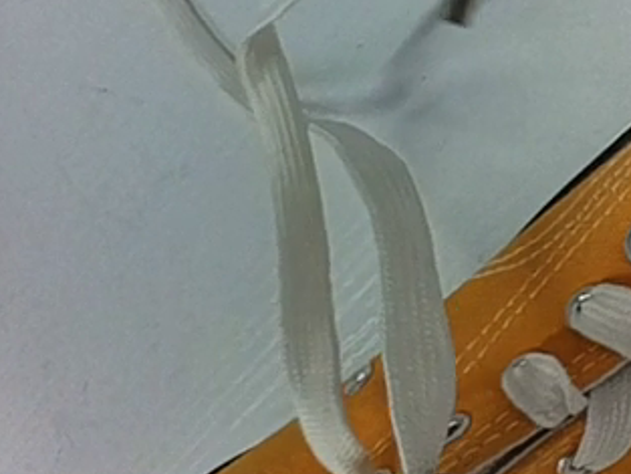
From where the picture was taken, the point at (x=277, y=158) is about 8.5in away.
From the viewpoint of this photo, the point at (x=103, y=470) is 9.7in away.
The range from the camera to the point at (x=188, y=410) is 9.0in.
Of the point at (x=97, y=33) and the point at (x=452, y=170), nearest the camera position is the point at (x=452, y=170).
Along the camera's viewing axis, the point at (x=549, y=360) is 4.6in out.
